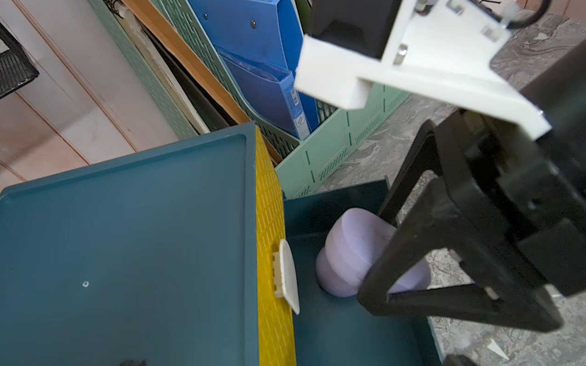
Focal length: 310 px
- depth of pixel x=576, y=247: 9.9 cm.
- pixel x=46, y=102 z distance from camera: 41.2 cm.
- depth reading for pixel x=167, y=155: 20.8 cm.
